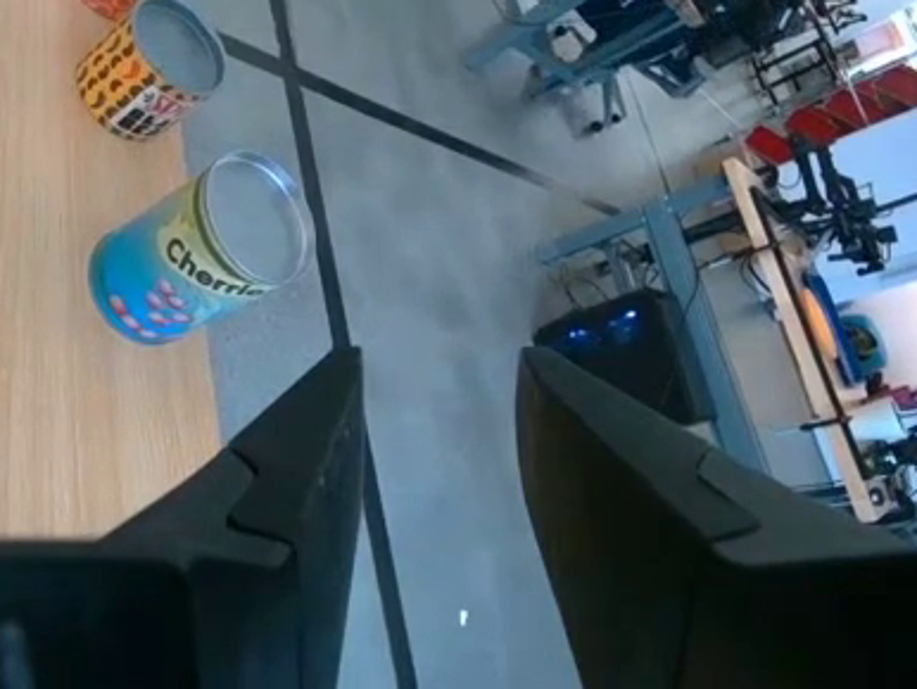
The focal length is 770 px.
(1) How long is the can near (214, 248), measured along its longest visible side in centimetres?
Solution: It measures roughly 11.7 cm.
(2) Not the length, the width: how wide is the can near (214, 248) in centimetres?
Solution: Probably around 6.0 cm.
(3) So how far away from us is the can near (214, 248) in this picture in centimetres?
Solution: Maybe 33.8 cm.
